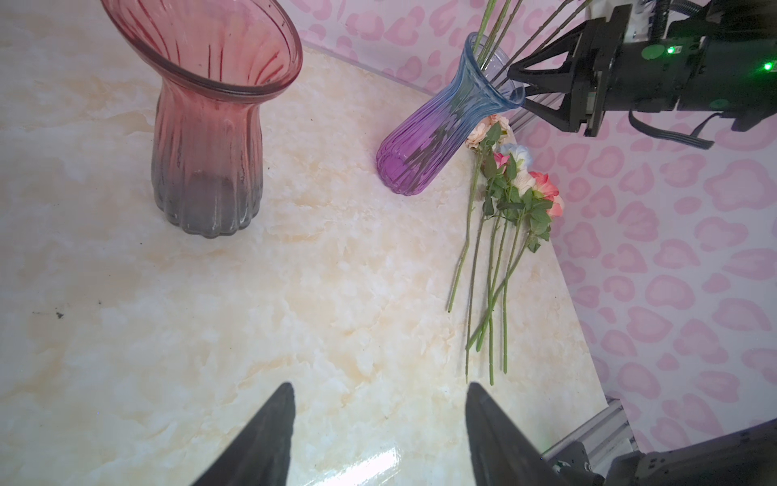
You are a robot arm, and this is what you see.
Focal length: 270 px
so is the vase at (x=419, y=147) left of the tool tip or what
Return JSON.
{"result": false}
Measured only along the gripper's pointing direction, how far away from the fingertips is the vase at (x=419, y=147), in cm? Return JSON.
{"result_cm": 37}
